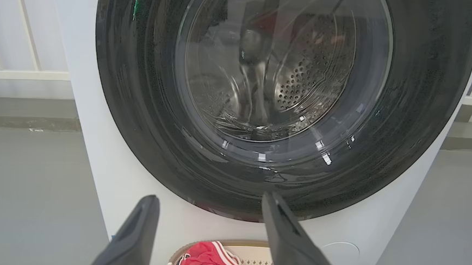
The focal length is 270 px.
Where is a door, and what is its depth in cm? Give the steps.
Location: (143, 100)
Edge pixels: (104, 93), (461, 93)
Apparent size = 461 - 104 = 357 px
Real size ≈ 45.2 cm
Depth = focal length * real size / apparent size = 270 * 45.2 / 357 = 34.2 cm
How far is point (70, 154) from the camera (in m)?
1.007
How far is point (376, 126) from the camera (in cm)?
38.4
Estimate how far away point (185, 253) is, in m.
0.492
